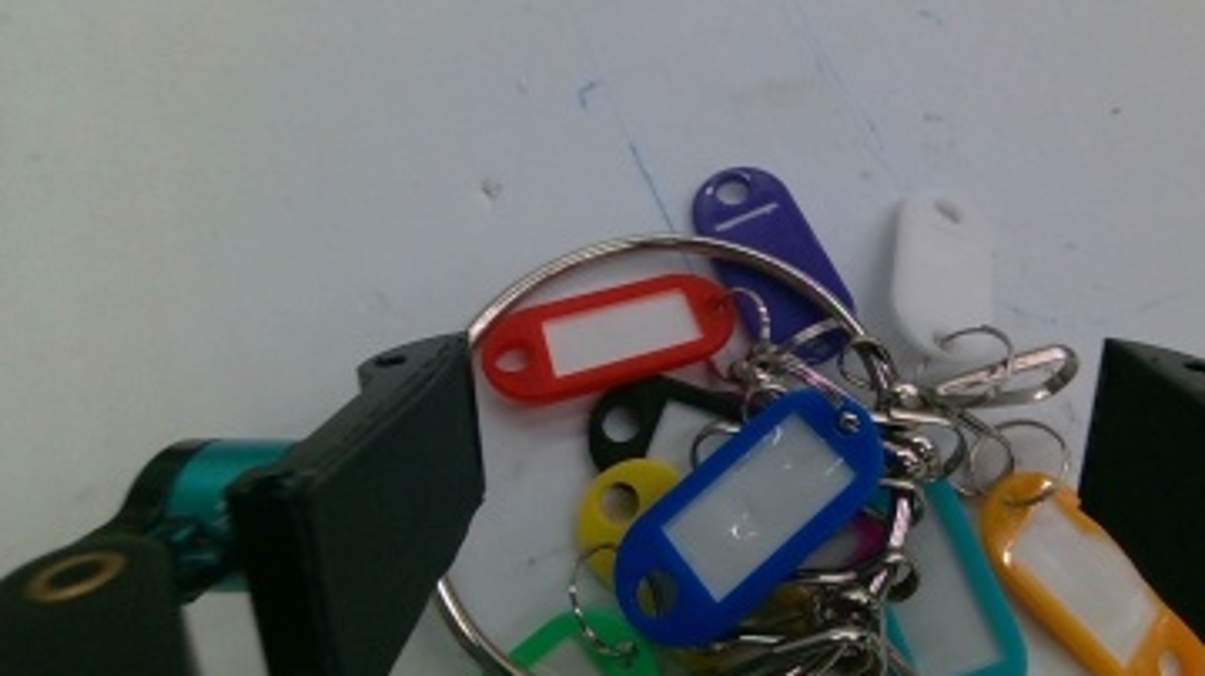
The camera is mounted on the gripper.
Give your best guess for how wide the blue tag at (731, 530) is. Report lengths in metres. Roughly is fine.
0.02 metres

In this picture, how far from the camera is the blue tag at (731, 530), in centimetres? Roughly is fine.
11 centimetres

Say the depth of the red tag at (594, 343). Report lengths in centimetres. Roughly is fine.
14 centimetres

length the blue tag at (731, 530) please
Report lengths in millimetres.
47 millimetres

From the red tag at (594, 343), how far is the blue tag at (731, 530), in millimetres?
46 millimetres

